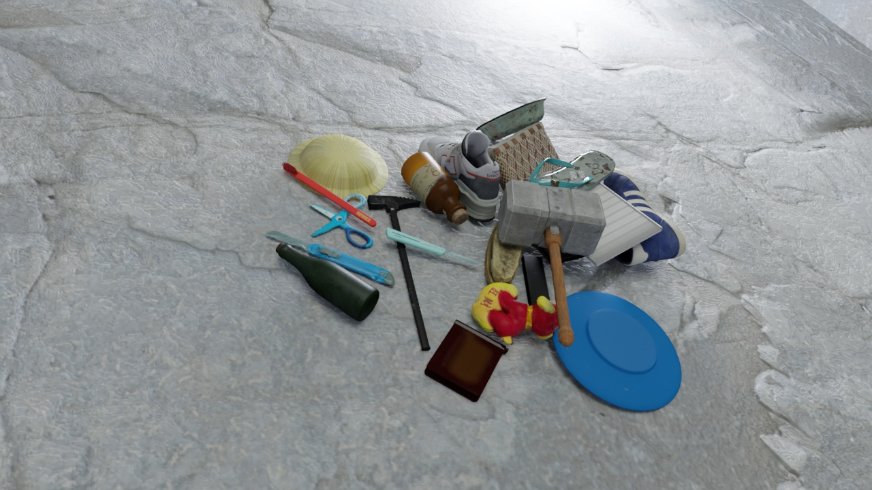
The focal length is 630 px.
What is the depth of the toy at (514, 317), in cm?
96.0
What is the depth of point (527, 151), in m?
1.210
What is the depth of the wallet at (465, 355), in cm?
91.2
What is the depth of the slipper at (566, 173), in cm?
115.6
